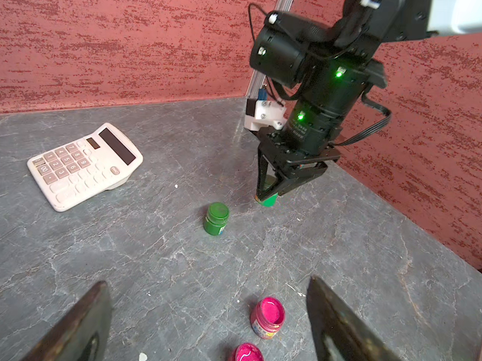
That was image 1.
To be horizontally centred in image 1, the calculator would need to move right.
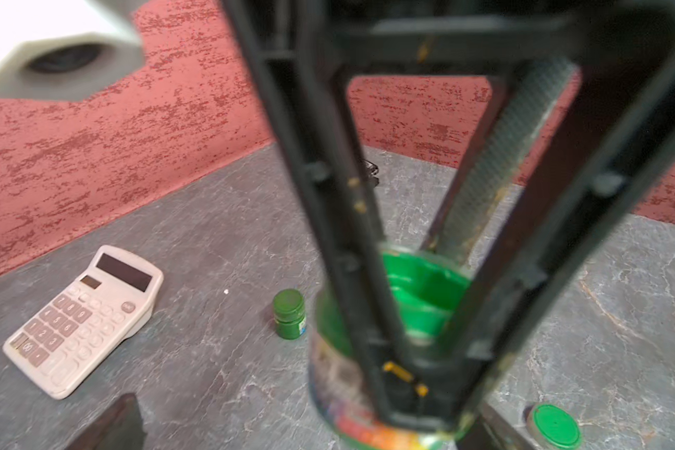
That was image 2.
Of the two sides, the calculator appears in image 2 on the left.
